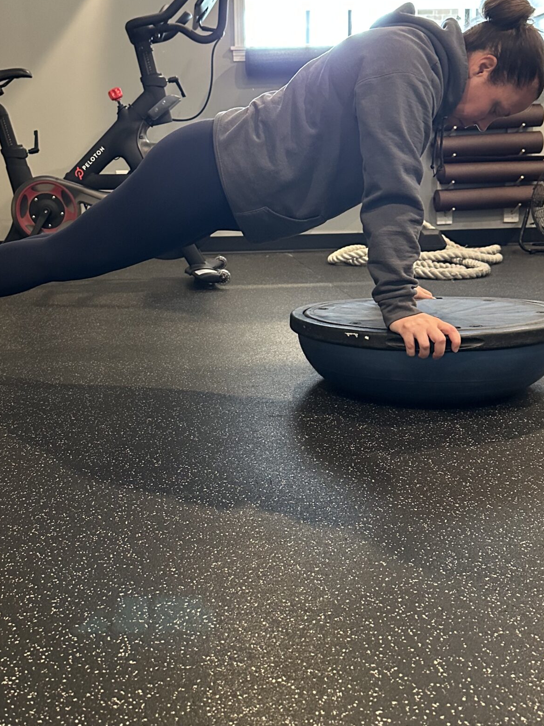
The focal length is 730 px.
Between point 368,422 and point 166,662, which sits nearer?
point 166,662

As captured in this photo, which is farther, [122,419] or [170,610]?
[122,419]

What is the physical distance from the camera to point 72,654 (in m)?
0.83

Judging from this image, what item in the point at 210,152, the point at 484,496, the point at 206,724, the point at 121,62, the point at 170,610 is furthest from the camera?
the point at 121,62

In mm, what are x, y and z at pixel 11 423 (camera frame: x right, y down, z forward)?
(-568, 130, 1582)

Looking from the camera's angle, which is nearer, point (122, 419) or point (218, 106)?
point (122, 419)

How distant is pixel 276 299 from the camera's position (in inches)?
114

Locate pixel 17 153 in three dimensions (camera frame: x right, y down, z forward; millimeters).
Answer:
(-1189, -977, 3301)

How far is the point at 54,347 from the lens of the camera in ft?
7.38

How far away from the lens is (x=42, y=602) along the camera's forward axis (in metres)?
0.93

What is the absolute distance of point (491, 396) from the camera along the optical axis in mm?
1618

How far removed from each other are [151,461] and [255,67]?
3373 millimetres

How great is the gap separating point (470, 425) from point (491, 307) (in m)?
0.35

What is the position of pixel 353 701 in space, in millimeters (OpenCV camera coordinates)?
(80, 337, 766)

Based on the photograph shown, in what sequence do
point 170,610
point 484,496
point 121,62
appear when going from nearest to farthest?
1. point 170,610
2. point 484,496
3. point 121,62

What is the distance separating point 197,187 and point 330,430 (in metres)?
0.57

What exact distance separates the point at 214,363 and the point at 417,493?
921 millimetres

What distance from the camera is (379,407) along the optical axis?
5.46ft

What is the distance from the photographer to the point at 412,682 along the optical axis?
2.60 feet

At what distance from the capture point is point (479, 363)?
1.51 meters

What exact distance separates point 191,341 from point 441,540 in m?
1.34

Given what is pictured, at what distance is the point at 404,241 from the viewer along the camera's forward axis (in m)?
1.42

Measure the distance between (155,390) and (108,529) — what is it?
717 mm
